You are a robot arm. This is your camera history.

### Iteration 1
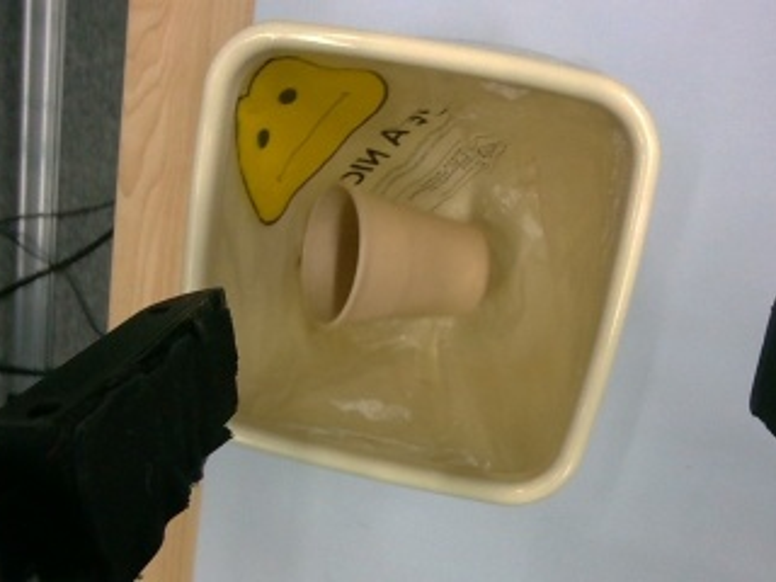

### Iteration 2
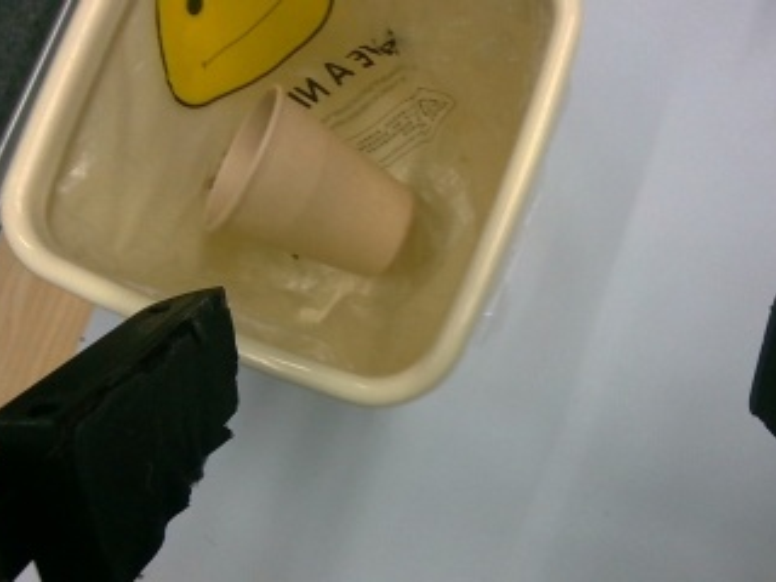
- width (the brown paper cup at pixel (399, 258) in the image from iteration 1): 5.4 centimeters.
